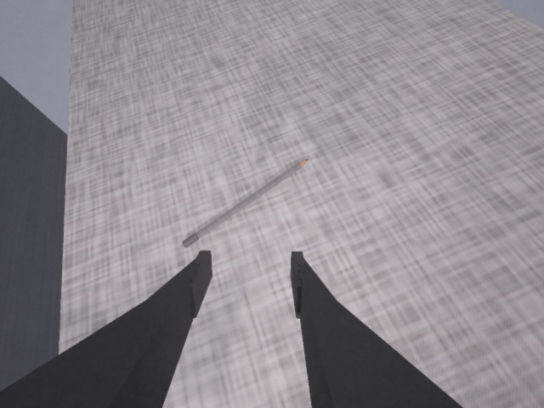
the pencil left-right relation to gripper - Left.
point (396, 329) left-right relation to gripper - Right.
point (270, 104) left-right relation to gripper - Right.
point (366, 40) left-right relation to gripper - Right.
